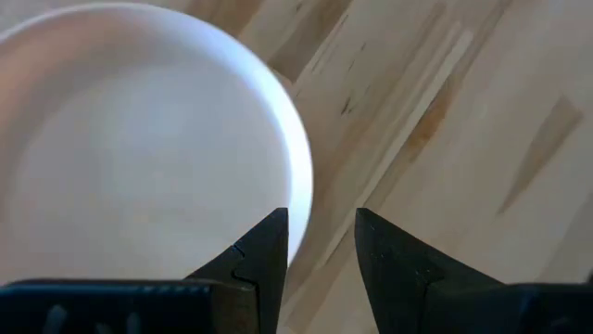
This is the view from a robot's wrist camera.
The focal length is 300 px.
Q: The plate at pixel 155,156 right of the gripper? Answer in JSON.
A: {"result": false}
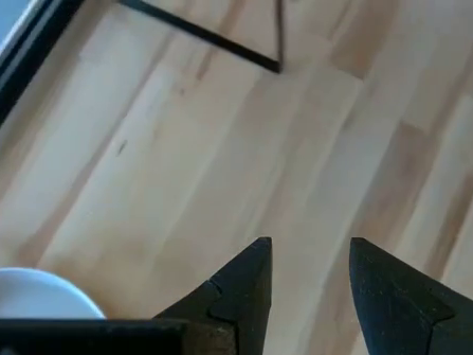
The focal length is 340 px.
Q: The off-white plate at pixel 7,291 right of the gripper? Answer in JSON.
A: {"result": false}
